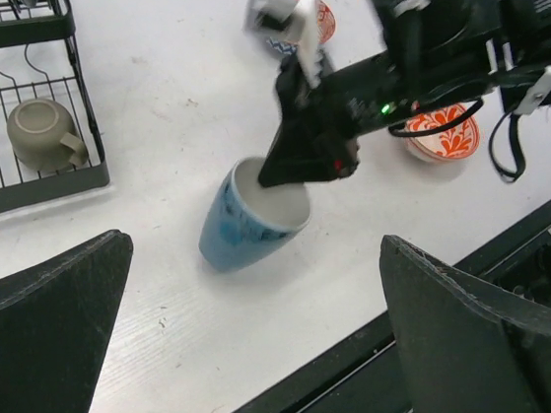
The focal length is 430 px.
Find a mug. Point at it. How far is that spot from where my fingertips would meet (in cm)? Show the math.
Where the fingertips would meet: at (253, 242), depth ≈ 14.9 cm
Mug: at (47, 144), depth ≈ 42.0 cm
Forward = object depth − fingertip depth = 42.0 − 14.9 = 27.1 cm
Right of the fingertips ≈ -21.3 cm
Down from the fingertips ≈ -6.6 cm
Straight-line distance = √(forward² + right² + down²) = √(27.1² + (-21.3)² + (-6.6)²) = 35.1 cm
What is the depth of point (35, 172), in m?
0.47
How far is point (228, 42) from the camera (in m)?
0.63
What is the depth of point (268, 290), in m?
0.48
